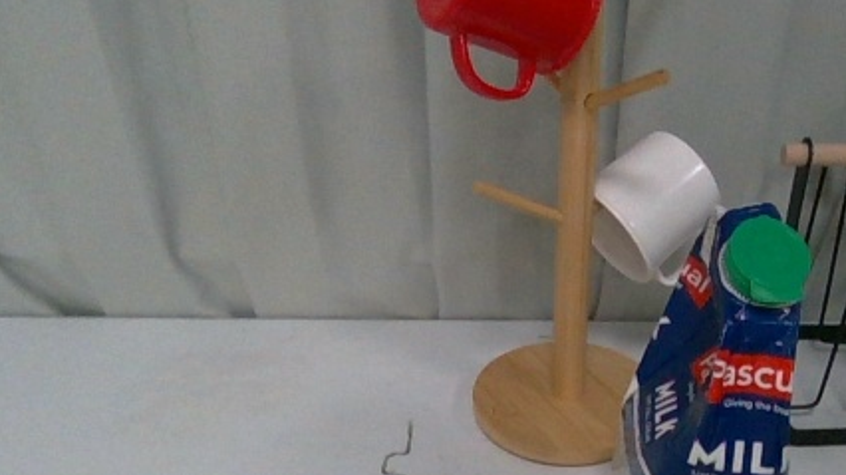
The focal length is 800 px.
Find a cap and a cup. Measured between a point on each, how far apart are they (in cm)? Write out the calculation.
Cap: at (767, 259), depth: about 28.2 cm
Cup: at (658, 195), depth: about 46.2 cm
Offset across the image: about 5.3 cm
Depth offset = 46.2 - 28.2 = 18.0 cm
Straight-line distance = sqrt(offset across the image^2 + depth offset^2) = sqrt(5.3^2 + 18.0^2) = 18.8 cm
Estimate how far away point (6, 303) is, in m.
0.62
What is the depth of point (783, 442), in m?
0.29
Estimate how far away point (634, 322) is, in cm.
63.3
